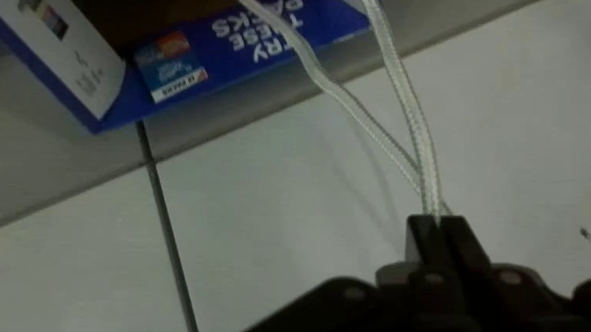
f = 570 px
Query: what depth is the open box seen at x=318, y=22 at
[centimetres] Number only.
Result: 47.2
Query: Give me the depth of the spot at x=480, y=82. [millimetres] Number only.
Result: 453
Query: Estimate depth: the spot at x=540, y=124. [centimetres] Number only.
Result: 41.7
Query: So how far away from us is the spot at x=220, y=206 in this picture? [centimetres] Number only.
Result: 44.3
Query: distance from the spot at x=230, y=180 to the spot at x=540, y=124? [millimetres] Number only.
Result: 242
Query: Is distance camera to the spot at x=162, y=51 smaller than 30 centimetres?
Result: no
